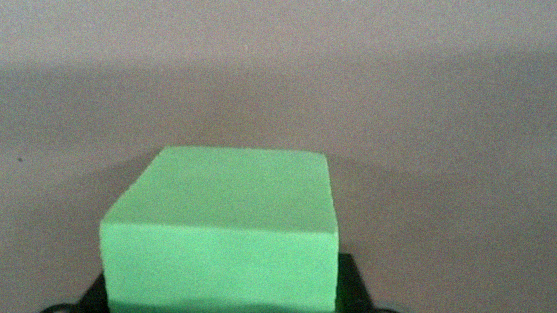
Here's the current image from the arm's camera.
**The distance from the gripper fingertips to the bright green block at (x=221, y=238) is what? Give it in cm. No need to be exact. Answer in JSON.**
{"estimate_cm": 7}

